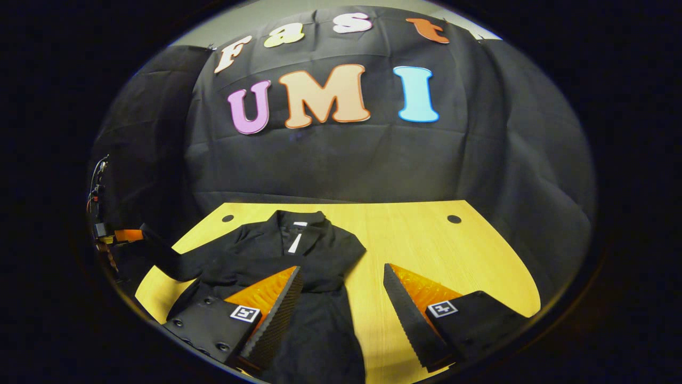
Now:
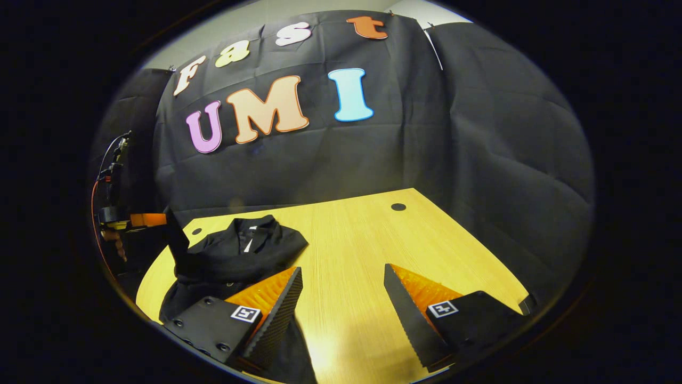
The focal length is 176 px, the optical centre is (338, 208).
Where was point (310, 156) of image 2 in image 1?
[367, 152]
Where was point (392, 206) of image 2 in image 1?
[448, 217]
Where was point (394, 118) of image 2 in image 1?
[458, 125]
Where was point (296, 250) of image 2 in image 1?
[355, 258]
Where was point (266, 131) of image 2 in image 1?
[322, 118]
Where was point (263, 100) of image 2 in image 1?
[321, 85]
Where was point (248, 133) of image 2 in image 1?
[300, 118]
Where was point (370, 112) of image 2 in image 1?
[435, 115]
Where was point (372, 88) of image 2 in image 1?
[438, 92]
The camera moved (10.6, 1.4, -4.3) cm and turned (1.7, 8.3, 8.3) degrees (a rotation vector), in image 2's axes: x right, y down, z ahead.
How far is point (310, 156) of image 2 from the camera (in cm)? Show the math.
Same point in image 1: (367, 152)
Lens distortion: too large to triangulate
Depth by eye ≈ 73.4 cm
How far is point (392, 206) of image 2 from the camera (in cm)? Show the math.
Same point in image 1: (448, 217)
Lens distortion: too large to triangulate
Depth by eye ≈ 60.2 cm
